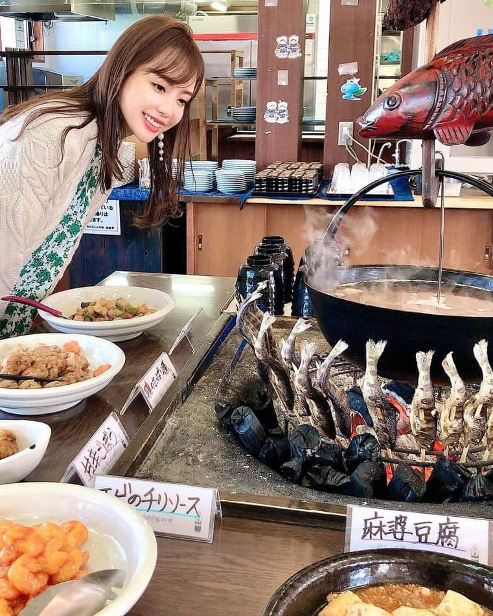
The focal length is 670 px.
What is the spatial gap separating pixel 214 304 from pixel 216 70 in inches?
274

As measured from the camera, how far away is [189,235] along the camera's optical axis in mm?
4570

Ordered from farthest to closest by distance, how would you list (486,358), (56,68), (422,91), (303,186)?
(56,68)
(303,186)
(486,358)
(422,91)

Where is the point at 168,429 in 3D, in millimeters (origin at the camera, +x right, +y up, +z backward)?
(-150, -232, -1304)

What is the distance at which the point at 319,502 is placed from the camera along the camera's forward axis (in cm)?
104

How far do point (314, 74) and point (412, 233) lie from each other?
4.66m

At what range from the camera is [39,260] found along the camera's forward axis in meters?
1.78

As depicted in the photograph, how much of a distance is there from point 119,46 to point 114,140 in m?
0.24

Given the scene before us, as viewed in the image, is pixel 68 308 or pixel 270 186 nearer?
pixel 68 308

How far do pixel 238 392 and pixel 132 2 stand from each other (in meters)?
8.07

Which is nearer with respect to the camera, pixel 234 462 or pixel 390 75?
pixel 234 462

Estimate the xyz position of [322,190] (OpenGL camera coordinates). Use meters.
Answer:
(0.52, 0.81, -4.58)

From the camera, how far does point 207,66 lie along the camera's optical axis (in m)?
8.31

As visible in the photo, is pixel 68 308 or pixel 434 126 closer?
pixel 434 126

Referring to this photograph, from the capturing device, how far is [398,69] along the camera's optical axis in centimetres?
648

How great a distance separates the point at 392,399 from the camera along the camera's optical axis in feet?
4.57

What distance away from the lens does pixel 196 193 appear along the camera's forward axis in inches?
176

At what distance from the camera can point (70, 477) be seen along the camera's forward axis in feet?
3.50

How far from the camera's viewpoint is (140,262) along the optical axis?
15.9 feet

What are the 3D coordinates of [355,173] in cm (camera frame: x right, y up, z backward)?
(70, 87, -436)

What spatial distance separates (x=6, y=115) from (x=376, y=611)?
162cm

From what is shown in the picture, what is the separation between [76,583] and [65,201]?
1.12 m

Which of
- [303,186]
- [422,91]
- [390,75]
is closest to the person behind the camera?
[422,91]
